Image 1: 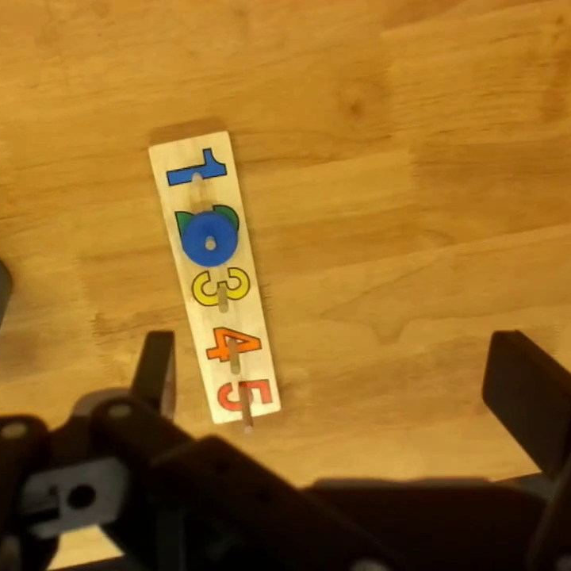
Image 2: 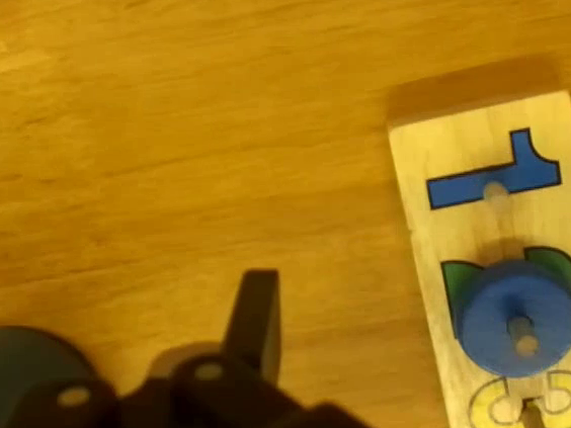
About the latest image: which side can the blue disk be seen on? right
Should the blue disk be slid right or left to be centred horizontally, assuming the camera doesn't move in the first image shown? right
